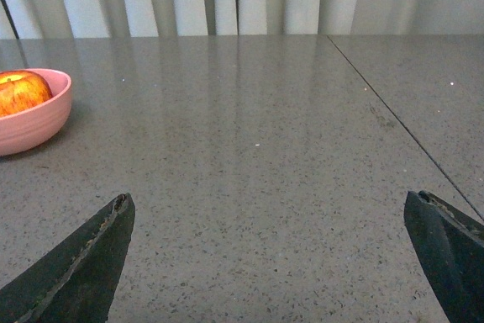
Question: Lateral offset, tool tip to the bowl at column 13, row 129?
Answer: left by 20 cm

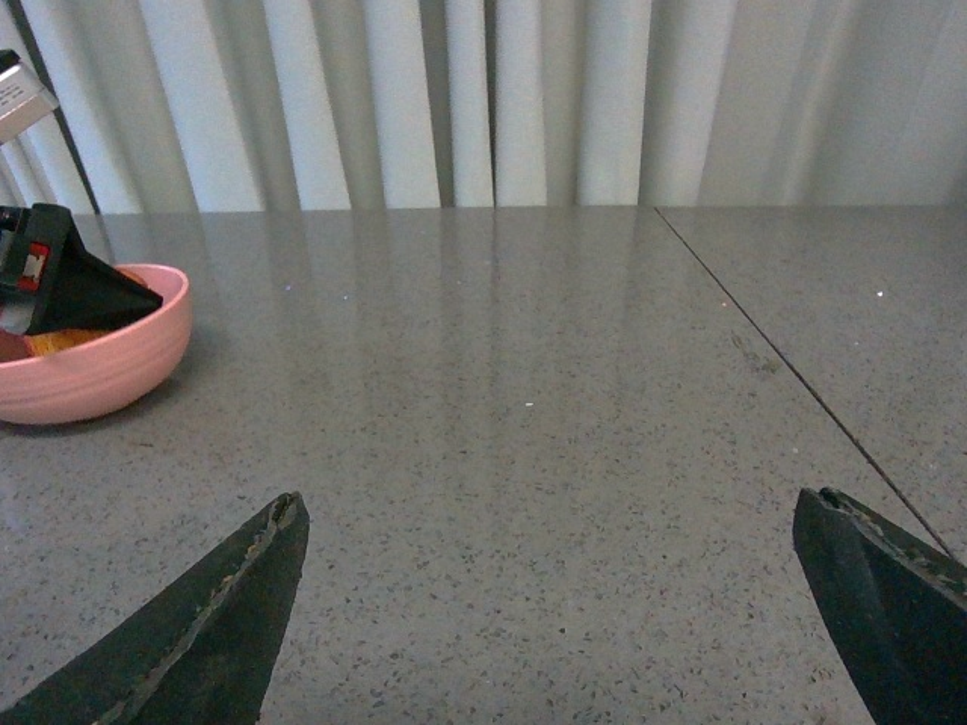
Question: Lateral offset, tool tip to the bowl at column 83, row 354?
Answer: left by 20 cm

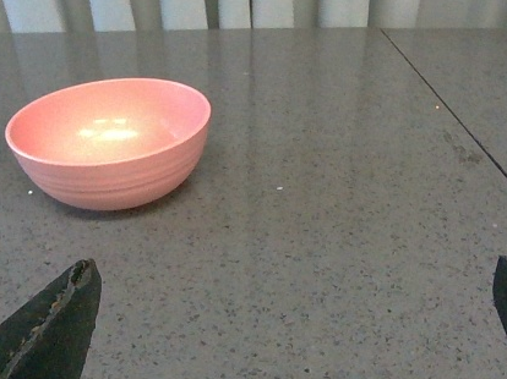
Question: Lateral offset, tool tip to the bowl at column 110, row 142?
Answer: left by 11 cm

